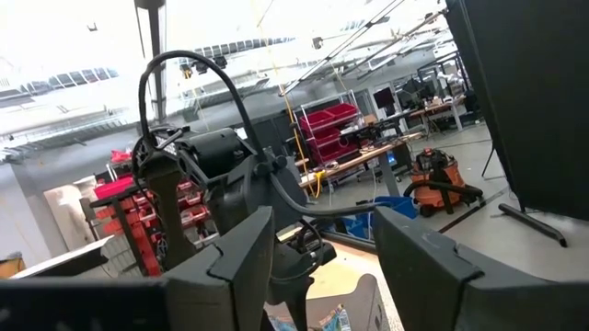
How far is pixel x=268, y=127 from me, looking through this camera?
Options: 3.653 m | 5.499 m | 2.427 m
5.499 m

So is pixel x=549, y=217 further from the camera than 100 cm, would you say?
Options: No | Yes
Yes

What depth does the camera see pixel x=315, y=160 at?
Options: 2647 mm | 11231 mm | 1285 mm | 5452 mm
5452 mm

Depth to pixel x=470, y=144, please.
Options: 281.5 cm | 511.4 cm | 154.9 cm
511.4 cm

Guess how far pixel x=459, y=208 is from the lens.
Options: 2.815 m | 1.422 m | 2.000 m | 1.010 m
2.815 m

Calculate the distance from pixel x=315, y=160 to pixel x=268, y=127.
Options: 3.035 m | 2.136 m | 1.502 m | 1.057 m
1.057 m

